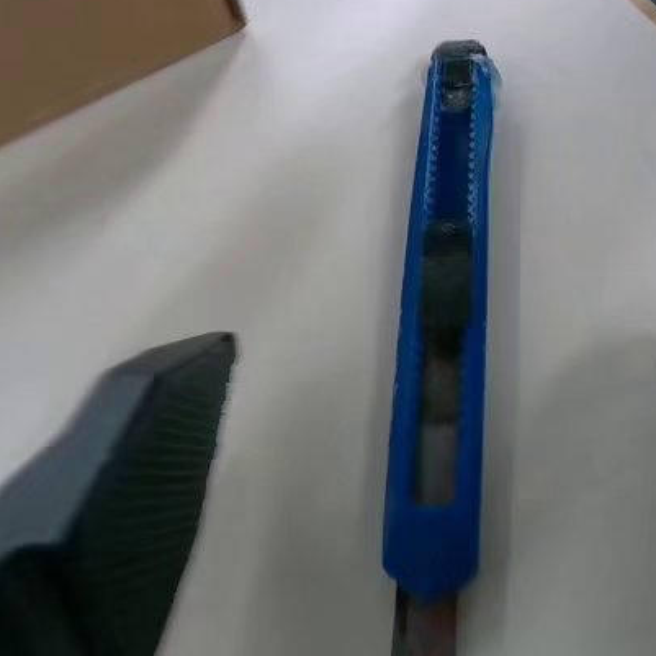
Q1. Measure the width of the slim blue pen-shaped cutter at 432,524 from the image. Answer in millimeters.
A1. 14 mm

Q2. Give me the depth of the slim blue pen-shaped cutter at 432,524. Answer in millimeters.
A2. 87 mm

